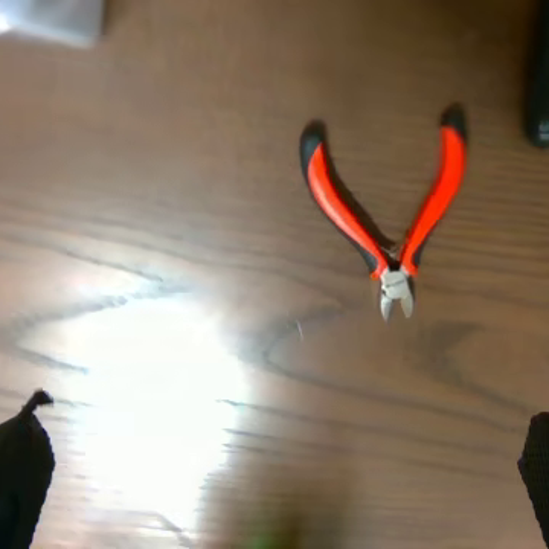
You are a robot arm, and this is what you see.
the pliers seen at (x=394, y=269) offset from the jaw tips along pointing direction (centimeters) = 16.2
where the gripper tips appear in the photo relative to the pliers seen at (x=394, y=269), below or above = below
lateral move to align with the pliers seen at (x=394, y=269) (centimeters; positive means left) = -5.7
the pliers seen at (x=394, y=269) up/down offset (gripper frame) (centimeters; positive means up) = -3.3
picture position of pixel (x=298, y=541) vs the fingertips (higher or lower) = lower
